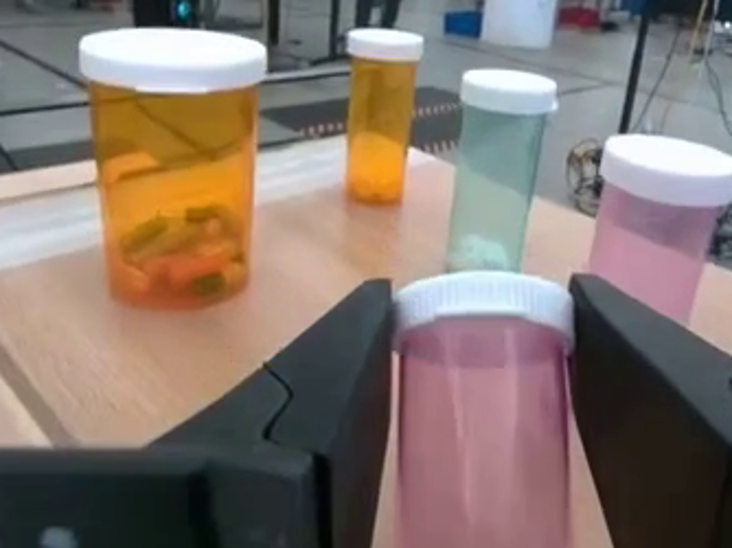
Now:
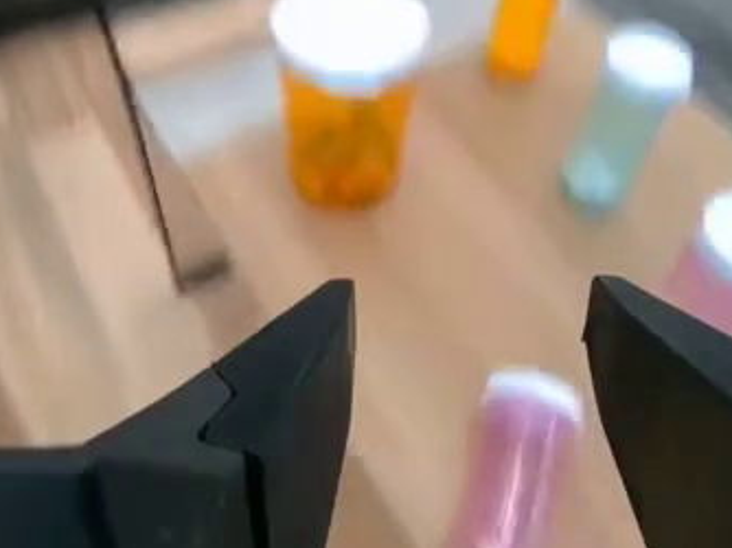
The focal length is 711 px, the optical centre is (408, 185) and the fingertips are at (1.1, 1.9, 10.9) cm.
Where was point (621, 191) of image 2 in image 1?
[514, 262]
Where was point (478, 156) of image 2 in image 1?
[345, 260]
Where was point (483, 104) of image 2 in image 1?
[347, 224]
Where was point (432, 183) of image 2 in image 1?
[292, 278]
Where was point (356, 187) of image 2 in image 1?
[192, 274]
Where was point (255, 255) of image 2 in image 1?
[54, 364]
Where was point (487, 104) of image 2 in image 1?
[352, 224]
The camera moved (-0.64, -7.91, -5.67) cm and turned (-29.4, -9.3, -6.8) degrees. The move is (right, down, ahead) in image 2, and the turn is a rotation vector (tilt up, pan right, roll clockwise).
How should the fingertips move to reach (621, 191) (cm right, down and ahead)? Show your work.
In image 1: (514, 262)
Lens distortion: small
Without the rotation = (514, 262) rotated by (29.4, 9.3, 6.8) degrees = (664, -103)
Parallax in y = -103 - 191 = -294 px
Pixels from centre = -103 - 185 = -288 px
Depth = (focal length * move down - pixels from centre * move ahead) / parallax = (711 * (-7.91) - (-288) * (-5.67)) / (-294) = (-5624.01 - 1632.96) / (-294) = -7256.97 / (-294) = 24.7 cm
Right of the camera = (x - centre x) * depth / focal length = (621 - 408) * 24.7 / 711 = 7.4 cm
Down from the camera = (y - centre y) * depth / focal length = (191 - 185) * 24.7 / 711 = 0.2 cm
From the fingertips = (right, down, depth) - fingertips = (7.4, 0.2, 24.7) - (1.1, 1.9, 10.9) = (6.3, -1.7, 13.8) cm
Between the fingers? no
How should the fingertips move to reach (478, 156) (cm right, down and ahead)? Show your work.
In image 1: (345, 260)
Lens distortion: small
Without the rotation = (345, 260) rotated by (29.4, 9.3, 6.8) degrees = (477, -124)
Parallax in y = -124 - 156 = -280 px
Pixels from centre = -124 - 185 = -309 px
Depth = (focal length * move down - pixels from centre * move ahead) / parallax = (711 * (-7.91) - (-309) * (-5.67)) / (-280) = (-5624.01 - 1752.03) / (-280) = -7376.04 / (-280) = 26.3 cm
Right of the camera = (x - centre x) * depth / focal length = (478 - 408) * 26.3 / 711 = 2.6 cm
Down from the camera = (y - centre y) * depth / focal length = (156 - 185) * 26.3 / 711 = -1.1 cm
From the fingertips = (right, down, depth) - fingertips = (2.6, -1.1, 26.3) - (1.1, 1.9, 10.9) = (1.5, -3.0, 15.4) cm
Between the fingers? no
